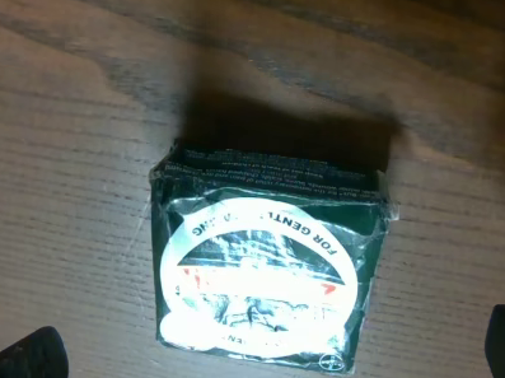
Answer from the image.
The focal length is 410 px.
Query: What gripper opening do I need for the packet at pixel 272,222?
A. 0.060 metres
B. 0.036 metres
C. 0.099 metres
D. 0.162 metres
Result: A
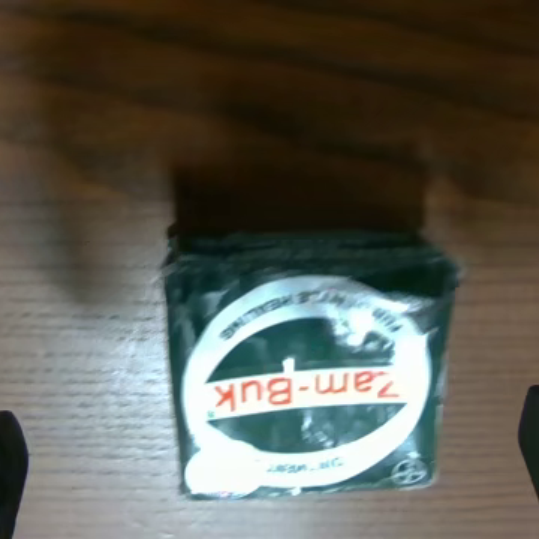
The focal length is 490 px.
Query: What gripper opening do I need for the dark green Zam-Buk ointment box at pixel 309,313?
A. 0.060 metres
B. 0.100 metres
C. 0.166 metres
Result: A
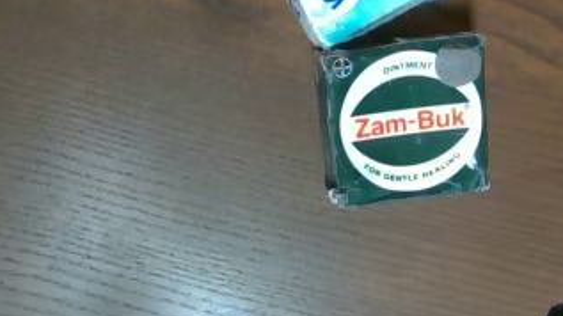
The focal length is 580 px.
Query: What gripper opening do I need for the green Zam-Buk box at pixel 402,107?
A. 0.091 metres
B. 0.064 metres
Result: B
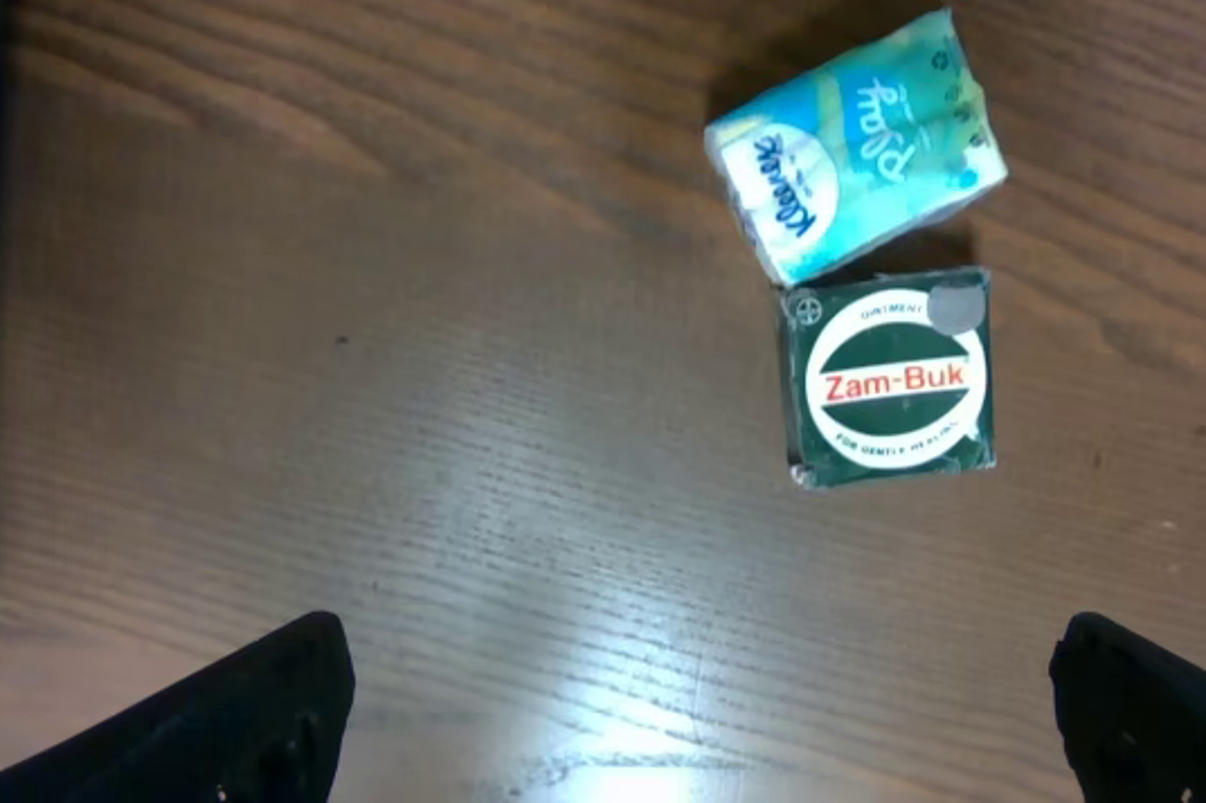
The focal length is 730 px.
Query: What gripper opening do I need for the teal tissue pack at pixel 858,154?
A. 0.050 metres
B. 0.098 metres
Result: A
